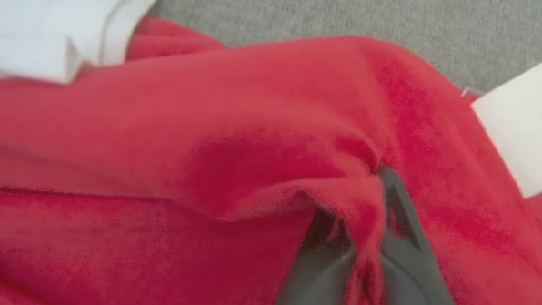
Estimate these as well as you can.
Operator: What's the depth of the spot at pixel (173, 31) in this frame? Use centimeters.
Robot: 14.2 centimeters, roughly.
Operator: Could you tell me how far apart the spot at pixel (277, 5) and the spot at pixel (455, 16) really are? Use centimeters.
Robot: It comes to 6.8 centimeters.
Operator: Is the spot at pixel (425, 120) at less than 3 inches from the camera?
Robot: No.
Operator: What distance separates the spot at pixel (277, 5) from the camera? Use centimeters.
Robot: It's 16.1 centimeters away.
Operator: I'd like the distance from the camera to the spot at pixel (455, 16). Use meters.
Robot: That's 0.163 meters.
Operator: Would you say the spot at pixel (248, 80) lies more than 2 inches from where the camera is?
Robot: Yes.
